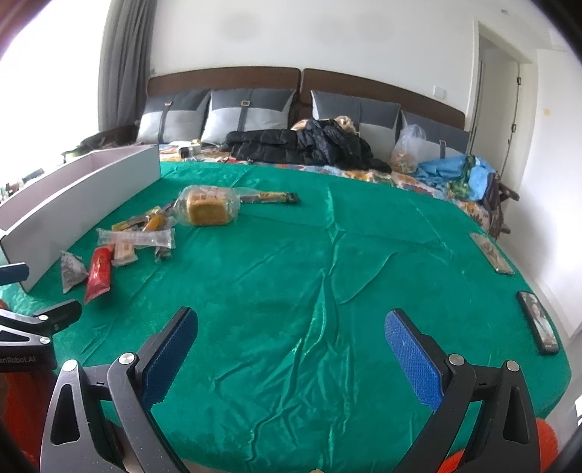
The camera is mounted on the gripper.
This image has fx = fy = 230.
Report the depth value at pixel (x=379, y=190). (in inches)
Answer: It's about 25.6 in away.
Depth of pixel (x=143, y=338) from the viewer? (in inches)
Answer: The depth is 7.4 in.
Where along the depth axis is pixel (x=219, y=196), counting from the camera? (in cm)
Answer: Somewhere near 36.9 cm.
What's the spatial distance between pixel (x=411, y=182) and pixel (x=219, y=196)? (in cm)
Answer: Roughly 107.0 cm in a straight line.
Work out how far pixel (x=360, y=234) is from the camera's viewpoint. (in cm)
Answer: The camera is 41.0 cm from pixel (x=360, y=234).
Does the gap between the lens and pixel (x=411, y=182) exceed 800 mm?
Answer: yes
